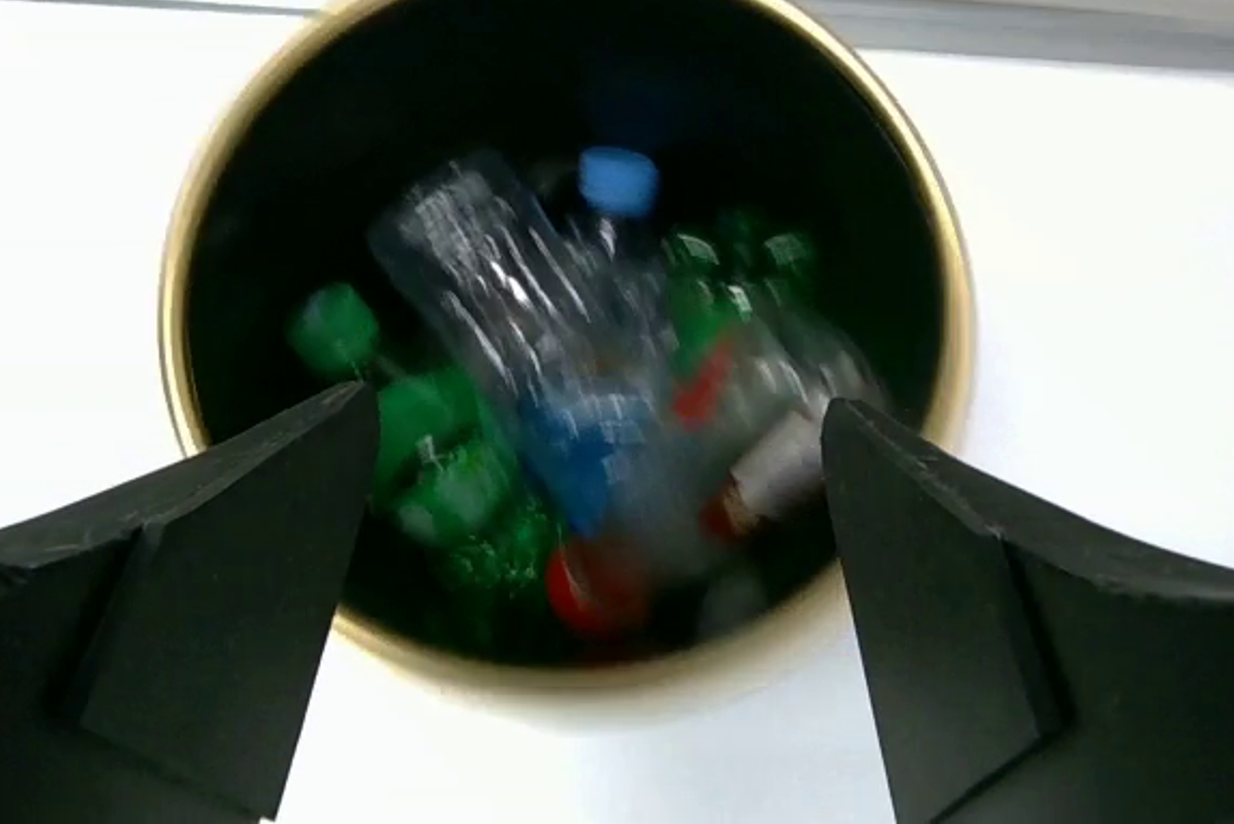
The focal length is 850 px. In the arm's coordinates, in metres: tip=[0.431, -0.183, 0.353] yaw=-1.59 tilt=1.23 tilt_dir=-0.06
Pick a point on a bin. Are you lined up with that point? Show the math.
Bin: pixel (508, 44)
Where the gripper would land, going straight down: (558, 552)
Gap right in the image ≈ -0.028 m
Gap up in the image ≈ 0.157 m
Image right, in the arm's axes = (cos(yaw), sin(yaw)) = (cos(-1.59), sin(-1.59)) = (-0.019, -1.000)
Image up, in the arm's axes = (-sin(yaw), cos(yaw)) = (1.000, -0.019)
Move = gap right × image right + gap up × image up = -0.028 × (-0.019, -1.000) + 0.157 × (1.000, -0.019) = (0.158, 0.025) m
Goal = tip + move = (0.431, -0.183) + (0.158, 0.025) = (0.589, -0.158) m
Length of the move = √(0.158² + 0.025²) = 0.160 m
Lined up (within 0.02 m)? 0.160 ≥ 0.02, so no
